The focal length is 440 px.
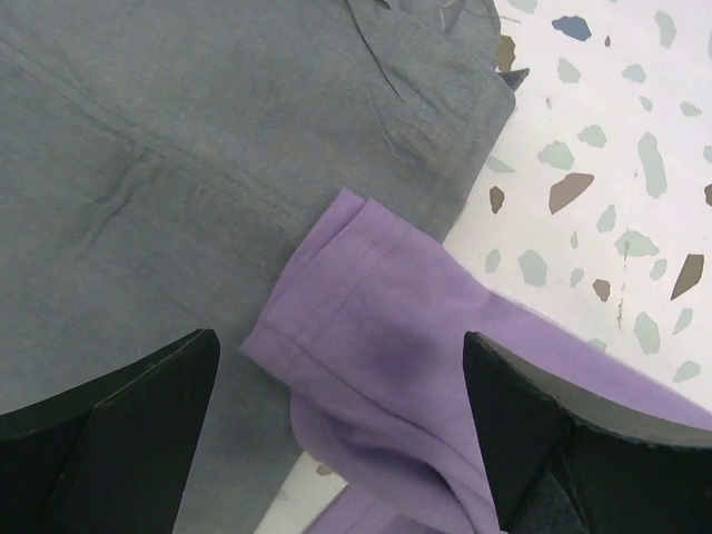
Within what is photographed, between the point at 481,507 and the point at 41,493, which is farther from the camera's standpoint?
the point at 481,507

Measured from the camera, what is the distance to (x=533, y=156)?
0.670ft

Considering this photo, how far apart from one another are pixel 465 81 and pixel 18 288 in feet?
0.626

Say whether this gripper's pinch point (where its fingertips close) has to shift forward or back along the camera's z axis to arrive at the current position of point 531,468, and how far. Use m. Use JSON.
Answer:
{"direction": "back", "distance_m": 0.057}

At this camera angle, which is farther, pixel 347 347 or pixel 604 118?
pixel 604 118

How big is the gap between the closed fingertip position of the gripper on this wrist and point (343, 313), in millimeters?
22

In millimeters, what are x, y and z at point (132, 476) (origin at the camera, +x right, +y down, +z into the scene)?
(-50, 45, 93)

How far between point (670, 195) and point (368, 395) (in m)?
0.177

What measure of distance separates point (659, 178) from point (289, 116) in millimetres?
179

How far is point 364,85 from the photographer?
165mm

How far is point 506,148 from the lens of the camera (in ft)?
0.666

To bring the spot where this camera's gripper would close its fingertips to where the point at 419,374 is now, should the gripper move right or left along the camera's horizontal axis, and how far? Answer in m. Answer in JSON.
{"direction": "right", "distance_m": 0.030}

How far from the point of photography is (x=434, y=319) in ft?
0.576

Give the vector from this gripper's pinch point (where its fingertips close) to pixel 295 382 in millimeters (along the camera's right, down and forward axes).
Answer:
(-17, 17, 14)

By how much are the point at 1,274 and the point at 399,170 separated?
16.1 centimetres

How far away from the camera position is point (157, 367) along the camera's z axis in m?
0.106

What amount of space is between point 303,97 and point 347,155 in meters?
0.028

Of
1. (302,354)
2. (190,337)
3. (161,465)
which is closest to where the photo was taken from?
(161,465)

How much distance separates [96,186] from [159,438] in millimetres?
110

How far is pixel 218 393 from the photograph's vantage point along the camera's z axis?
6.79 inches

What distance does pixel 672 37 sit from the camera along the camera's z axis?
0.211 meters

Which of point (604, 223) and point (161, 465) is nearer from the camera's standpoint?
point (161, 465)

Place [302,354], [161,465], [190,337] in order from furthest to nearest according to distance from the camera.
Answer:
[302,354] > [190,337] > [161,465]

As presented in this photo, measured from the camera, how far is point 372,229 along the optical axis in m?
0.169

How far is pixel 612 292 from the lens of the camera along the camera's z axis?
8.14 inches

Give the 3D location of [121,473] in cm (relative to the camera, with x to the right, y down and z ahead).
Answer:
(-5.0, 4.2, 8.8)

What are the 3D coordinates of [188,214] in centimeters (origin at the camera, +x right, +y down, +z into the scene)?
(-6.9, -2.2, 17.0)
